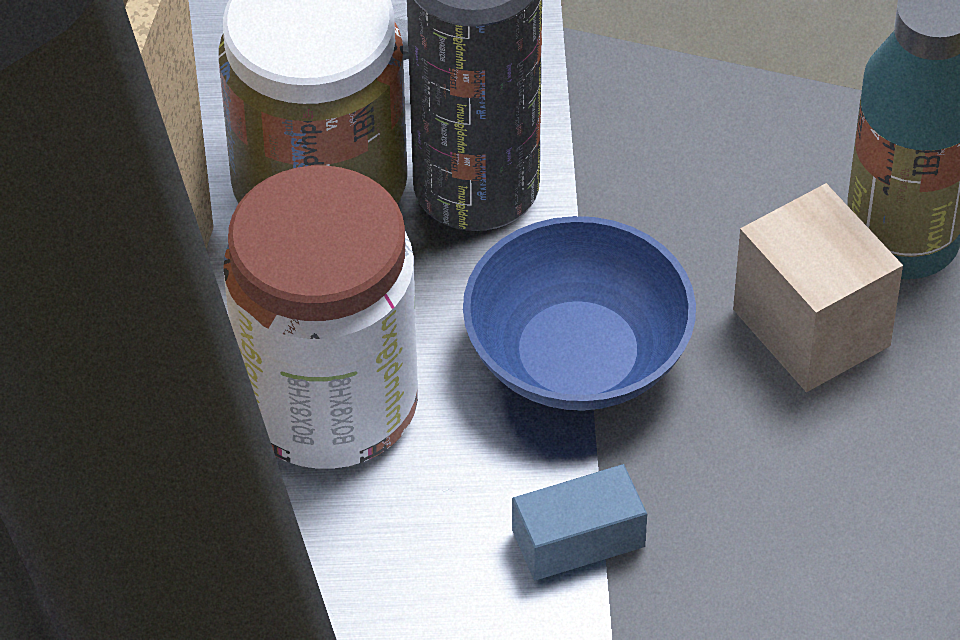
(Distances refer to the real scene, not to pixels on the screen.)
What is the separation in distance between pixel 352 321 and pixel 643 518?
137 millimetres

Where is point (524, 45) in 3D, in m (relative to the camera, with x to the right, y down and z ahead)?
(0.017, -0.107, 1.302)

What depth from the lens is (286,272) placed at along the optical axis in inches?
48.49

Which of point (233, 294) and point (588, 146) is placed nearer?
point (233, 294)

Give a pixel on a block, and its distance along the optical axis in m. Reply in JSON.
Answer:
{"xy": [579, 522], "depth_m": 1.267}

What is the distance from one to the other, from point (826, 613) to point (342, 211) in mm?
240

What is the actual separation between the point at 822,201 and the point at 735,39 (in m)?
0.64

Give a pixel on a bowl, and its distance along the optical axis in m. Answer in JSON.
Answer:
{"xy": [579, 312], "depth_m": 1.354}

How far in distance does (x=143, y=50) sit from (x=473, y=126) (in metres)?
0.16

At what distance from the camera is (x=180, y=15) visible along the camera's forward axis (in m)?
1.27

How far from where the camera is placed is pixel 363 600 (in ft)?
4.18

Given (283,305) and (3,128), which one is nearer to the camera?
(3,128)

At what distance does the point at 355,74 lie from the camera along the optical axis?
1305 millimetres

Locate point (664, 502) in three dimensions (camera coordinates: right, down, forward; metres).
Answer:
(0.072, 0.071, 1.302)

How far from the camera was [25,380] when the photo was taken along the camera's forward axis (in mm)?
709

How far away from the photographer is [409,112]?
4.674 feet

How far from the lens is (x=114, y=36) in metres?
0.66

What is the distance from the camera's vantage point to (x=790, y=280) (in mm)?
1302

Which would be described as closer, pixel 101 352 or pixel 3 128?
pixel 3 128
